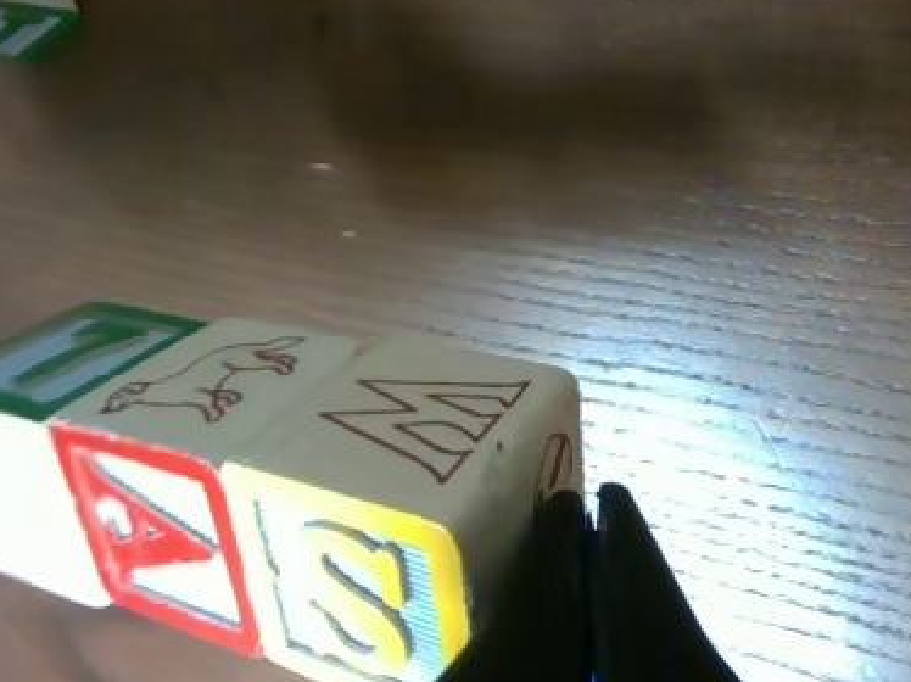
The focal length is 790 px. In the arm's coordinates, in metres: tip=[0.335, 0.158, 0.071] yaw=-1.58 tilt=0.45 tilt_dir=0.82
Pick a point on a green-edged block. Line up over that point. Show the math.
Green-edged block: pixel (1, 32)
Going straight down, the gripper lands at: (697, 380)
Gap right in the image ≈ -0.182 m
Gap up in the image ≈ 0.080 m
Image right, in the arm's axes = (cos(yaw), sin(yaw)) = (cos(-1.58), sin(-1.58)) = (-0.009, -1.000)
Image up, in the arm's axes = (-sin(yaw), cos(yaw)) = (1.000, -0.009)
Move = gap right × image right + gap up × image up = -0.182 × (-0.009, -1.000) + 0.080 × (1.000, -0.009) = (0.082, 0.181) m
Goal = tip + move = (0.335, 0.158) + (0.082, 0.181) = (0.417, 0.339) m
Length of the move = √(0.082² + 0.181²) = 0.199 m
Already lined up (within 0.02 m)? 0.199 ≥ 0.02, so no
